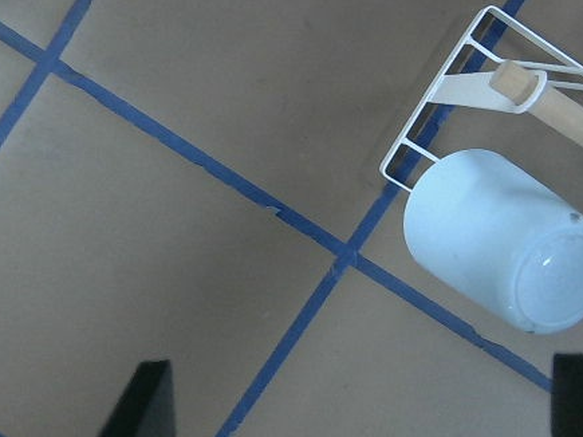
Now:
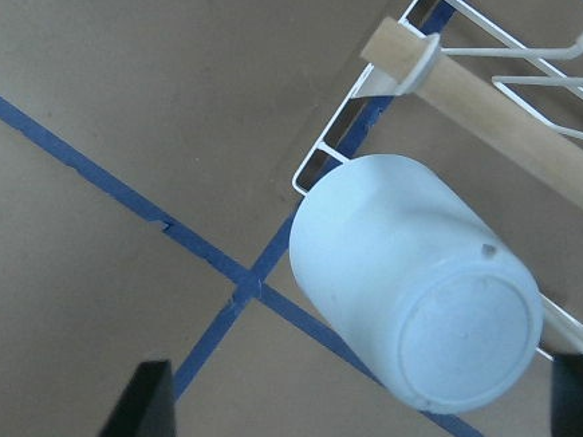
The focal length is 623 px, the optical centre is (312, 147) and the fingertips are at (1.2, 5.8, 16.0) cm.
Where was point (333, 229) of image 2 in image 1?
[448, 208]
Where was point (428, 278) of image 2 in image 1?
[535, 238]
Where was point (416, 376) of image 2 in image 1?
[527, 306]
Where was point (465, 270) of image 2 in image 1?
[560, 231]
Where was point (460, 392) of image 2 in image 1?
[555, 317]
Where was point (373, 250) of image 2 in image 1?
[487, 220]
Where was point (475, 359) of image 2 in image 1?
[565, 294]
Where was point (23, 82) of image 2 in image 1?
[158, 98]
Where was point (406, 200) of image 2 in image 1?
[506, 184]
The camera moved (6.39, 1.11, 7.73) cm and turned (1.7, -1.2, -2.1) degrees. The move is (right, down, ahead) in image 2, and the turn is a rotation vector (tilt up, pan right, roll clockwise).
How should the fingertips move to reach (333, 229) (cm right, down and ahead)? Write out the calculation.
In image 1: (448, 208)
Lens distortion: small
Corrected for the turn = (448, 208) rotated by (-1.7, 1.2, 2.1) degrees = (460, 232)
Parallax in x = 460 - 333 = 127 px
Pixels from centre = 460 - 312 = 148 px
Depth = (focal length * move right - pixels from centre * move ahead) / parallax = (623 * 6.39 - 148 * 7.73) / 127 = (3980.97 - 1144.04) / 127 = 2836.93 / 127 = 22.3 cm
Right of the camera = (x - centre x) * depth / focal length = (333 - 312) * 22.3 / 623 = 0.8 cm
Down from the camera = (y - centre y) * depth / focal length = (229 - 147) * 22.3 / 623 = 2.9 cm
From the fingertips = (right, down, depth) - fingertips = (0.8, 2.9, 22.3) - (1.2, 5.8, 16.0) = (-0.4, -2.9, 6.3) cm
Would closing now pinch that exact spot? no
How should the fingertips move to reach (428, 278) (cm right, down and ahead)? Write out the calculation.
In image 1: (535, 238)
Lens distortion: small
Corrected for the turn = (535, 238) rotated by (-1.7, 1.2, 2.1) degrees = (547, 266)
Parallax in x = 547 - 428 = 119 px
Pixels from centre = 547 - 312 = 235 px
Depth = (focal length * move right - pixels from centre * move ahead) / parallax = (623 * 6.39 - 235 * 7.73) / 119 = (3980.97 - 1816.55) / 119 = 2164.42 / 119 = 18.2 cm
Right of the camera = (x - centre x) * depth / focal length = (428 - 312) * 18.2 / 623 = 3.4 cm
Down from the camera = (y - centre y) * depth / focal length = (278 - 147) * 18.2 / 623 = 3.8 cm
From the fingertips = (right, down, depth) - fingertips = (3.4, 3.8, 18.2) - (1.2, 5.8, 16.0) = (2.2, -2.0, 2.2) cm
Would closing now pinch that exact spot? no
